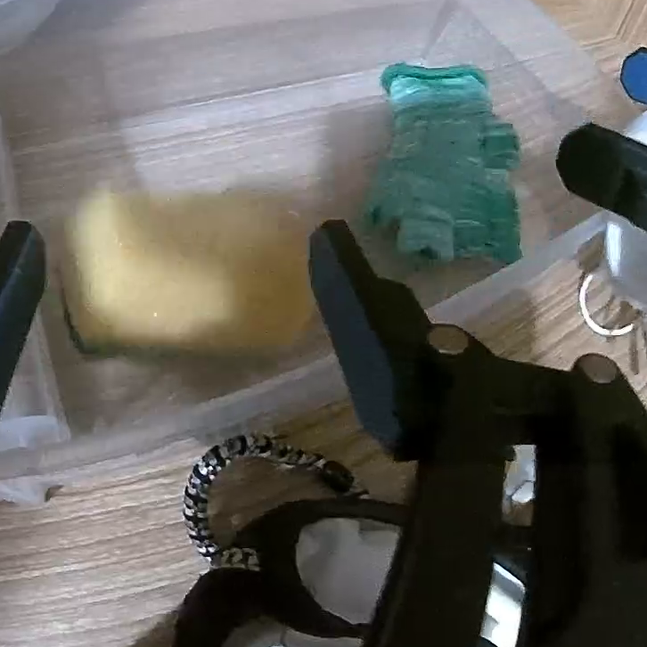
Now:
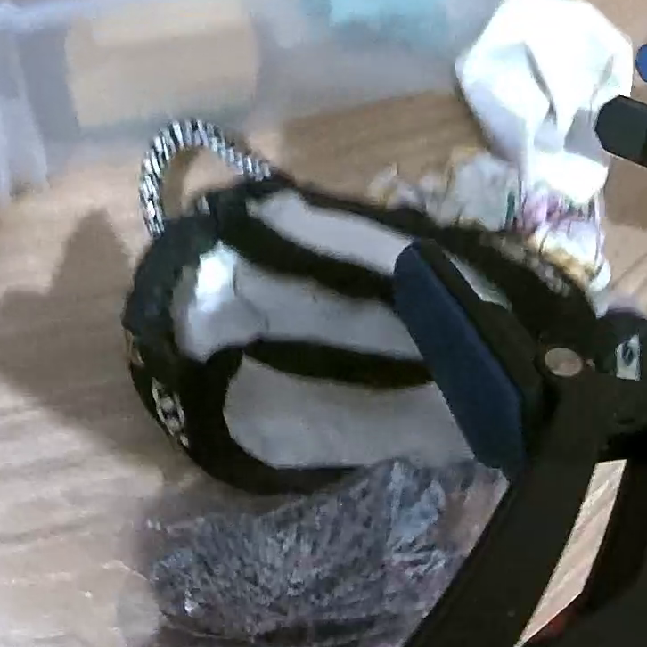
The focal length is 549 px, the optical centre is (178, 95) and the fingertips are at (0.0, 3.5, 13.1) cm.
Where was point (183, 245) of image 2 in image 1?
[233, 604]
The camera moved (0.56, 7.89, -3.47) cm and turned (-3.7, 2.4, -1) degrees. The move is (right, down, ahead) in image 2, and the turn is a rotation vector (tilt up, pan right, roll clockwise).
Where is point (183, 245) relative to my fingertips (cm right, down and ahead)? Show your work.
Match in image 1: (233, 604)
Lens distortion: too large to triangulate
Depth by eye ≈ 12.8 cm
Right of the camera = (x − centre x) × depth ÷ focal length = (183 − 178) × 12.8 ÷ 549 = 0.1 cm
Down from the camera = (y − centre y) × depth ÷ focal length = (245 − 95) × 12.8 ÷ 549 = 3.5 cm
From the fingertips = (right, down, depth) − fingertips = (0.1, 3.5, 12.8) − (0.0, 3.5, 13.1) = (0.1, 0.0, -0.3) cm
Is that point where the fingertips would close? yes
